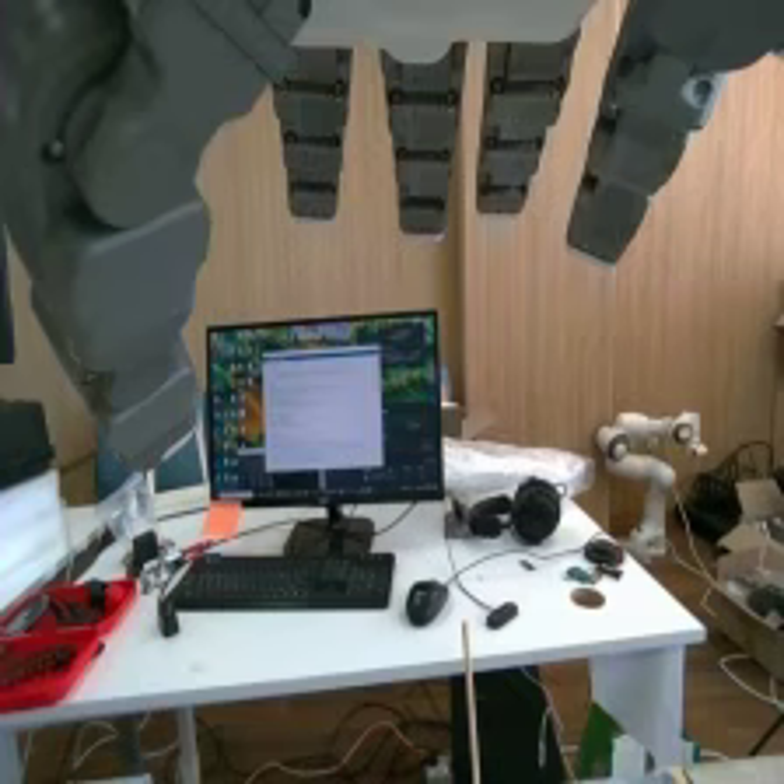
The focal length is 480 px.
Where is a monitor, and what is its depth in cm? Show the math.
Location: (330, 414)
Opposite edges: (212, 438), (440, 428)
Size in pixels = sqrt((440 - 212)^2 + (438 - 428)^2) = 228 px
Physical size: about 54.1 cm
Distance from the camera = focal length * physical size / size in pixels = 480 * 54.1 / 228 = 113.9 cm
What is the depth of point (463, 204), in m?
2.560
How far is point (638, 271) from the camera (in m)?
2.646
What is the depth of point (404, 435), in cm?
109.7
